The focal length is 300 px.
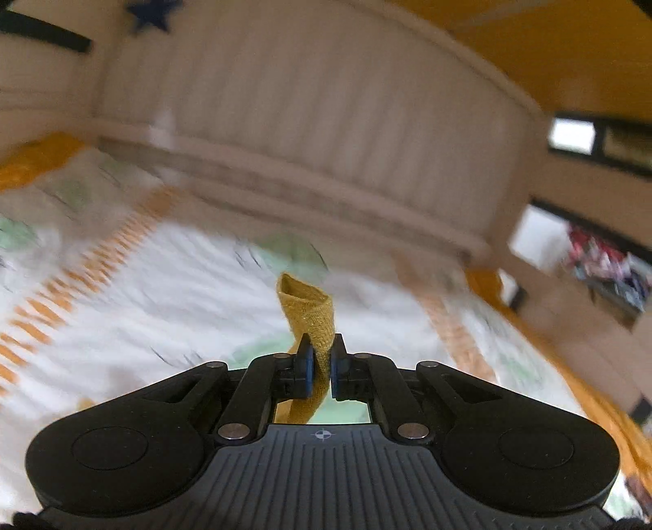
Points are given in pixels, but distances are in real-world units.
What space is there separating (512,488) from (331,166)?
1192 millimetres

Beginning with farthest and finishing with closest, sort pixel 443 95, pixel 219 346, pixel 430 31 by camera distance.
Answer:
pixel 443 95 > pixel 430 31 > pixel 219 346

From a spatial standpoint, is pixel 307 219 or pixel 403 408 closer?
pixel 403 408

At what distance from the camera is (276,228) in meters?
1.016

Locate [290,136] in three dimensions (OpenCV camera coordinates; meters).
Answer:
(-0.122, -0.516, 1.068)

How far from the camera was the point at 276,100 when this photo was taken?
1.004 m

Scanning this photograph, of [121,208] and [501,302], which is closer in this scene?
[121,208]

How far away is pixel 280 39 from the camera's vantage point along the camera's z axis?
899 millimetres

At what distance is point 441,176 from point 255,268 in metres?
0.927

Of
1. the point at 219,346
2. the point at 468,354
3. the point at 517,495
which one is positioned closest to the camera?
the point at 517,495

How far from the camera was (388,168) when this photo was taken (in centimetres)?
117.3

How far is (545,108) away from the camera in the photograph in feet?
3.382

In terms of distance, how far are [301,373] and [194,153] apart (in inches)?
43.91

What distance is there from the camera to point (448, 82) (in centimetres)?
103.9

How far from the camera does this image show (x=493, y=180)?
49.36 inches

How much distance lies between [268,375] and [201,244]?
2.434ft

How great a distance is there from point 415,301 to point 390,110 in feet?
2.509

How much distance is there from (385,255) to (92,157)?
3.718 ft

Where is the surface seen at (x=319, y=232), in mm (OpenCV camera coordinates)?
(-10, -145, 1106)

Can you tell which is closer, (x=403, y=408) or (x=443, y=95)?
(x=403, y=408)

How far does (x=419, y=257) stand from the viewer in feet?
4.123

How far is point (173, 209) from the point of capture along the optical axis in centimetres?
83.8

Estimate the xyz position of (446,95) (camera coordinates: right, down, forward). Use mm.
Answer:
(537, -762, 1065)
